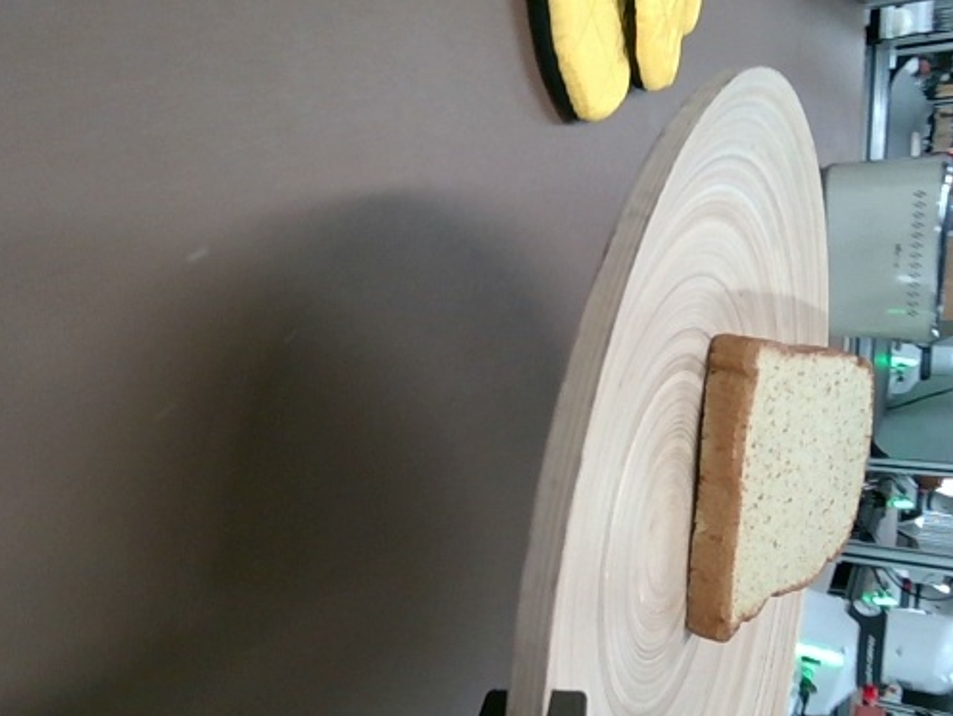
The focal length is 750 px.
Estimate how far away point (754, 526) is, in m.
0.28
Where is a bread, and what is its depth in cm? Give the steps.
Location: (789, 407)
Edges: (770, 595), (794, 346)
Size in pixels = √((794 − 770)² + (595 − 346)²) = 250 px
Physical size ≈ 10.3 cm
Distance from the camera = focal length × physical size ÷ size in pixels = 750 × 10.3 ÷ 250 = 30.9 cm
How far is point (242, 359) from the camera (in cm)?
22.3
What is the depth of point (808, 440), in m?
0.31
